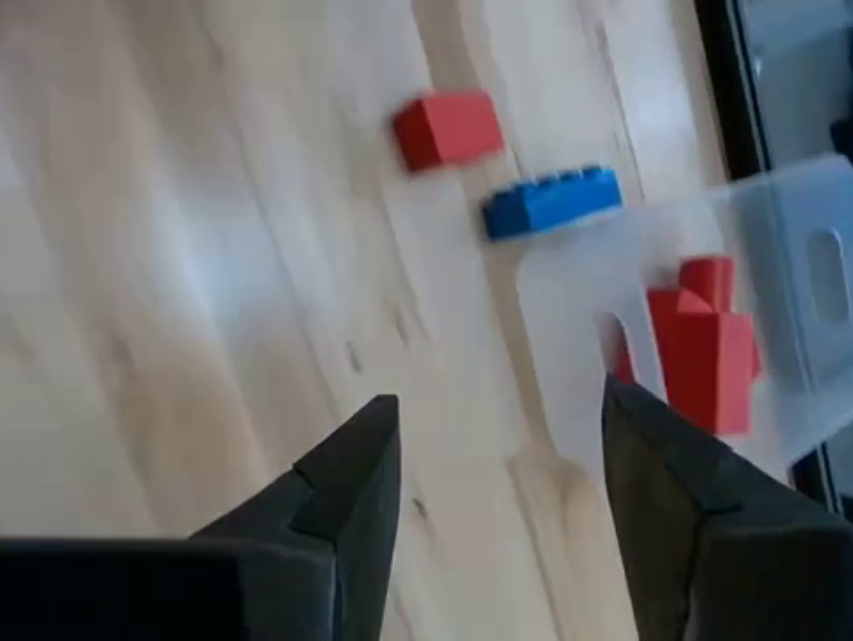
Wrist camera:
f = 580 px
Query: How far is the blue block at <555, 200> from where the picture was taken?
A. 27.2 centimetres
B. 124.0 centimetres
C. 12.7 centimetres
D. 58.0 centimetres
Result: A.
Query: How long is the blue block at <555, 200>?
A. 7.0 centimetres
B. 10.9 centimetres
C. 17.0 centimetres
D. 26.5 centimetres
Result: A.
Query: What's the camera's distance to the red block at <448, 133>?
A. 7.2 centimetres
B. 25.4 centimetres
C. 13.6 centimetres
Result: B.
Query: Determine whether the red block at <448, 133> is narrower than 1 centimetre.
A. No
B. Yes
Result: A.
